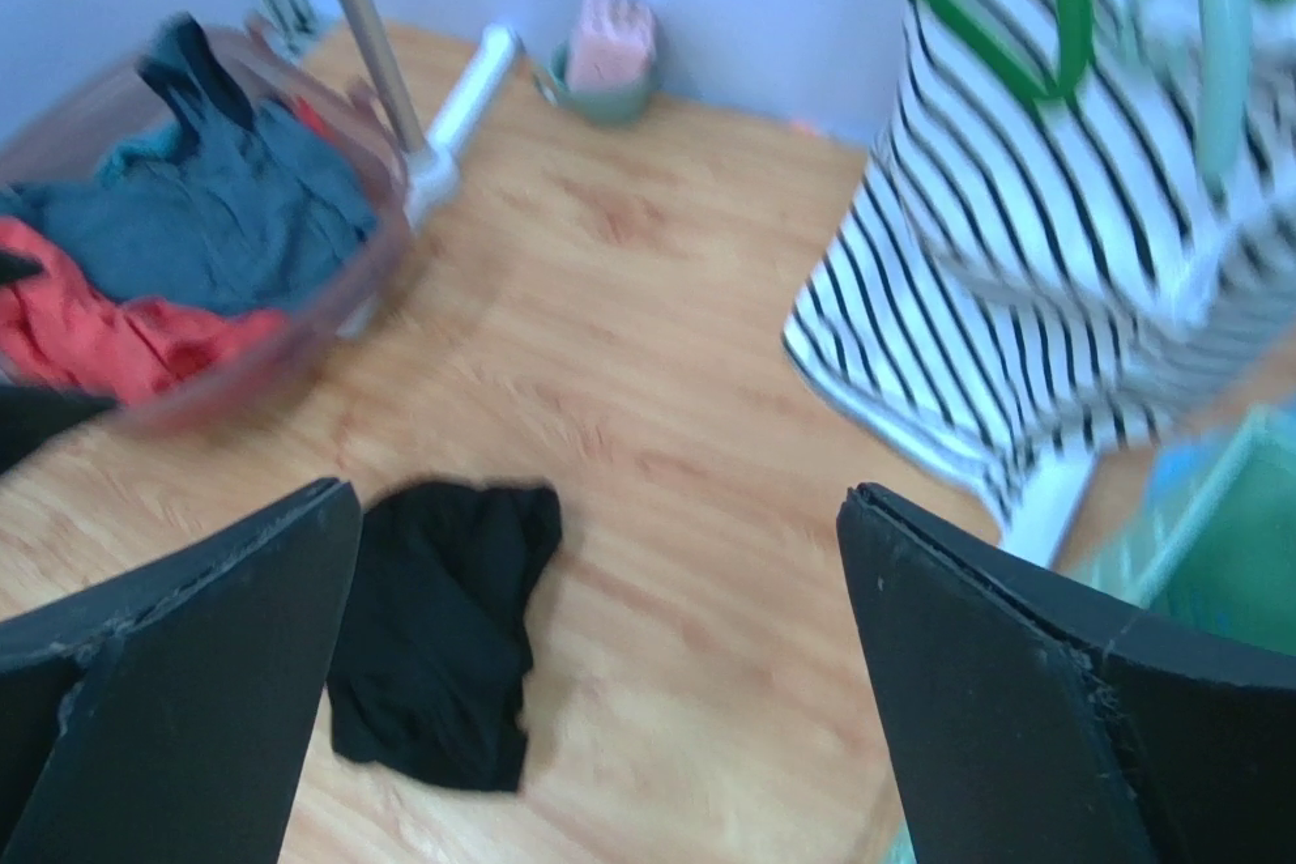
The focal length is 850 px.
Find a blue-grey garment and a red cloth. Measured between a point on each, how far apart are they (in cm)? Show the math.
Blue-grey garment: at (231, 221), depth ~ 70.4 cm
Red cloth: at (86, 343), depth ~ 62.7 cm
Offset across the image ~ 13.1 cm
Depth offset = 70.4 - 62.7 = 7.7 cm
Total distance = sqrt(offset across the image**2 + depth offset**2) = sqrt(13.1**2 + 7.7**2) = 15.2 cm
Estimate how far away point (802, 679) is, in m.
0.525
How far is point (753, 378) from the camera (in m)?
0.633
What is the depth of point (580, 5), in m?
0.768
